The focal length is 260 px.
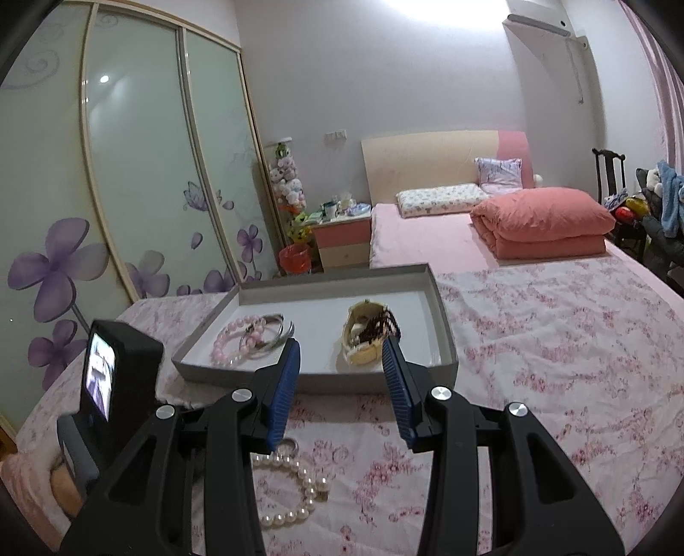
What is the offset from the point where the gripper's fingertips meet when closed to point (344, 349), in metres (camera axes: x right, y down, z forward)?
(0.002, 0.037, 0.138)

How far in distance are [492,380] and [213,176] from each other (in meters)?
1.743

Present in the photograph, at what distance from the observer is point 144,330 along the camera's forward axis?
423mm

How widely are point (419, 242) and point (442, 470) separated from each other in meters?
1.339

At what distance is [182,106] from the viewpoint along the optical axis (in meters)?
1.130

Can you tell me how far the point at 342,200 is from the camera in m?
2.092

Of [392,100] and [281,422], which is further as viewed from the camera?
[392,100]

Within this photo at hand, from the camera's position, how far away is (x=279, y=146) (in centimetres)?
190.6

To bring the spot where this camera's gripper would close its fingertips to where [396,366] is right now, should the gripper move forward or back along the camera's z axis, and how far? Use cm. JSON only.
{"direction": "back", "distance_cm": 3.1}

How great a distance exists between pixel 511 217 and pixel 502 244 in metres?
0.130

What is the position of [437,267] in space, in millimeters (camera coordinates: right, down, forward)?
(401, -45, 1057)

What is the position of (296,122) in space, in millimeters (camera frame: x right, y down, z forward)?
(-386, -1313, 1937)

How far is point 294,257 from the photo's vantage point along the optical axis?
2.015m

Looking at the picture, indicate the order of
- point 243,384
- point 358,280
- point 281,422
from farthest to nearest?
point 358,280 > point 243,384 > point 281,422

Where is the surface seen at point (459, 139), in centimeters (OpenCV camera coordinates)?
(94.0, -110.7, 175.0)

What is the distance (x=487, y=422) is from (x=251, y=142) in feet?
7.738

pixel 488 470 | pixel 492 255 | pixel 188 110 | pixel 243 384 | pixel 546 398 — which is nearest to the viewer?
pixel 488 470

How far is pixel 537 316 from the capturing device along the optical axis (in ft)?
0.851

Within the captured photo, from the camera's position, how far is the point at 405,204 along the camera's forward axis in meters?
1.717

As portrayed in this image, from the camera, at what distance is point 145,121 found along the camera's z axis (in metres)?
0.875

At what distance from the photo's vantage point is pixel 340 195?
2176 mm

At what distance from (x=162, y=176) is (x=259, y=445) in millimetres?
1461

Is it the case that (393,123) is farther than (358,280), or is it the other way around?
(393,123)

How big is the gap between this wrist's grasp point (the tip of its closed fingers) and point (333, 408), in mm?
127

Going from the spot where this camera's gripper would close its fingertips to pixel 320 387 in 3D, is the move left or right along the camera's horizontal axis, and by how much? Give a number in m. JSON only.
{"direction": "left", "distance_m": 0.021}

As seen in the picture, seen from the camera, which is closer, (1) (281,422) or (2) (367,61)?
(1) (281,422)

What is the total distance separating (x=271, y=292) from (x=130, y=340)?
327 mm
